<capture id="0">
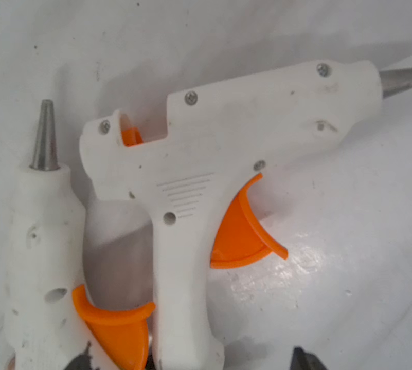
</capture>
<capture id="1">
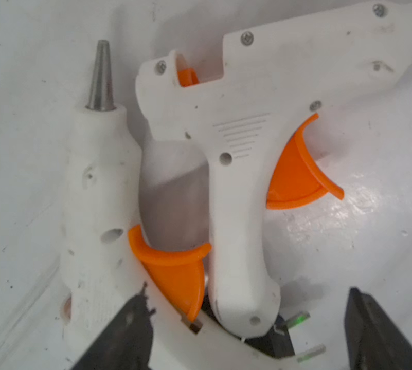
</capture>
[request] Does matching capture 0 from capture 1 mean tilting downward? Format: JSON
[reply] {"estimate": "no"}
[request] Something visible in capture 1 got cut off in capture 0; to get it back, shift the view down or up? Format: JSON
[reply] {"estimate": "down"}
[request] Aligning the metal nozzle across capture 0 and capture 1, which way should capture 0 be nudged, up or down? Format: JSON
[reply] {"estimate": "up"}
